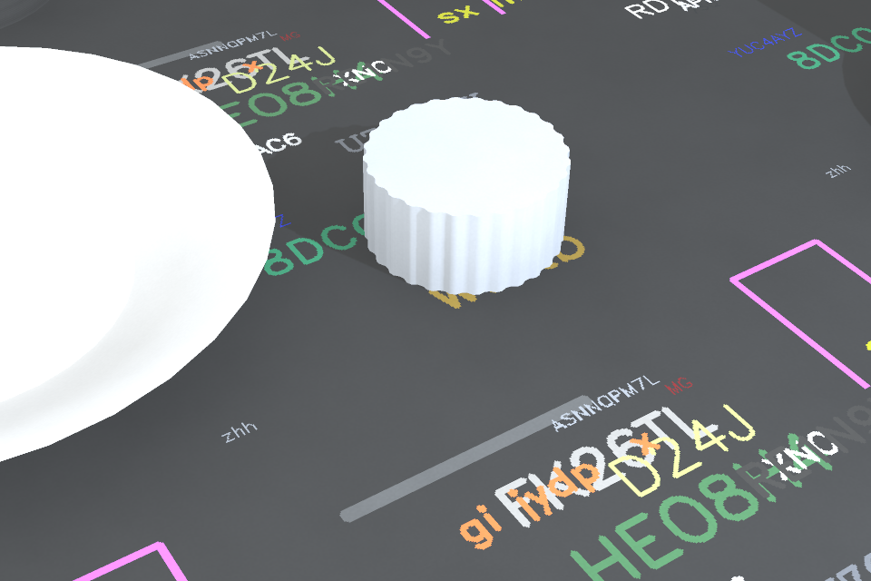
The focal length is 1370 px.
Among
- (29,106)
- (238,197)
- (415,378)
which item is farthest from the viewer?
(29,106)

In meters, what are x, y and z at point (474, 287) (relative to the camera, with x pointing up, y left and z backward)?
(0.001, -0.011, -0.379)

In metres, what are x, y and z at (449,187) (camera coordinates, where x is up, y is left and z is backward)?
(0.028, -0.004, -0.373)

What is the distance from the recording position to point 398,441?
0.338 meters

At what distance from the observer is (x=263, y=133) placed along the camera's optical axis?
43.9 centimetres

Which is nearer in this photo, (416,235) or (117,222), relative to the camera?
(416,235)

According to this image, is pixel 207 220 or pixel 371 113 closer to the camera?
pixel 207 220

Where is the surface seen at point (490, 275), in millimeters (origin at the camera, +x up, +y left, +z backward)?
(4, -15, -378)

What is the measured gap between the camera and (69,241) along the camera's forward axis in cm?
39.0

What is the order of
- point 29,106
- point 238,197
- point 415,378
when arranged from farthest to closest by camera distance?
point 29,106 > point 238,197 > point 415,378

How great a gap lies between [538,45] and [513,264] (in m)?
0.133

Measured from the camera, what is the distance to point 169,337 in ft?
1.120

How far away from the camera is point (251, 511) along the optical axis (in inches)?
12.61

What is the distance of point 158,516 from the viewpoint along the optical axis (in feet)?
1.046

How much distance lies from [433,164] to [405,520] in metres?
0.108

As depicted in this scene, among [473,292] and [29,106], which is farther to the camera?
[29,106]

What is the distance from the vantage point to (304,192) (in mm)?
415

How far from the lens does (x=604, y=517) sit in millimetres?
320

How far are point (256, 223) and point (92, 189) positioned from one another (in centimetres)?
6.8

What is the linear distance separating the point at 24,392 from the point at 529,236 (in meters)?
0.139

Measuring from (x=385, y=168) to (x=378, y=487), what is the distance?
96 mm

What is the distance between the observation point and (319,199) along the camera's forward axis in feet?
1.356

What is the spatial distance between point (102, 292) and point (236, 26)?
0.501 feet
